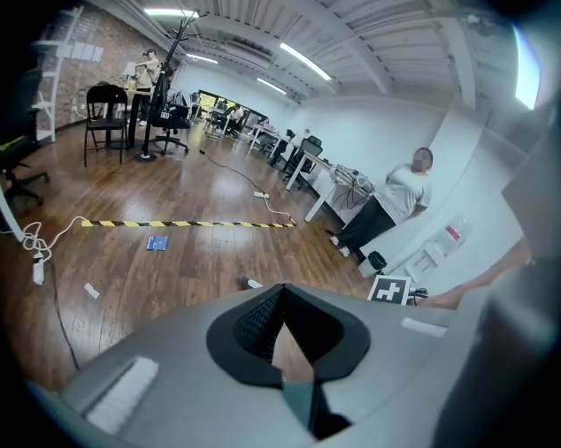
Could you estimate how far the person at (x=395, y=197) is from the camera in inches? 41.3 inches
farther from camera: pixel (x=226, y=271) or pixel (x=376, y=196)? pixel (x=376, y=196)
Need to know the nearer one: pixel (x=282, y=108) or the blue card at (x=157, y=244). the blue card at (x=157, y=244)
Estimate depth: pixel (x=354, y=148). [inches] 88.9 inches
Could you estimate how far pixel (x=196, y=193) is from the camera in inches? 44.5 inches
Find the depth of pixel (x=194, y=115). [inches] 141.1 inches
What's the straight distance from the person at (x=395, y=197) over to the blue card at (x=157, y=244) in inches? 76.3 inches
